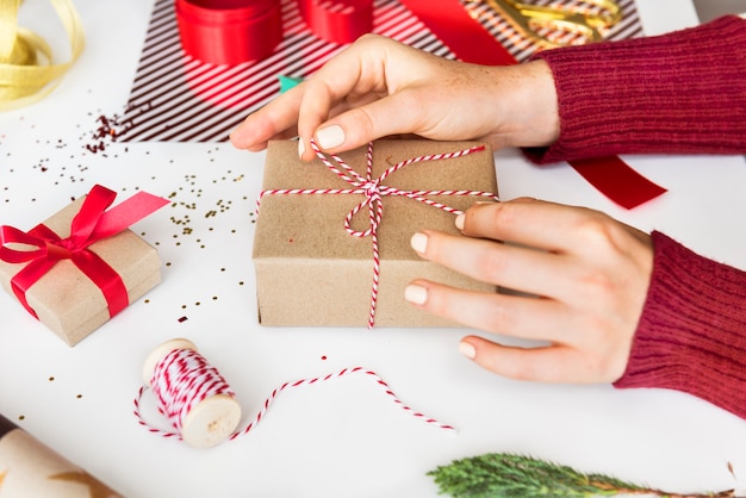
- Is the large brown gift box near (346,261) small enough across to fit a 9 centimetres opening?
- no
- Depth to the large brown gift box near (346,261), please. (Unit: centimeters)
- 63.7 centimetres
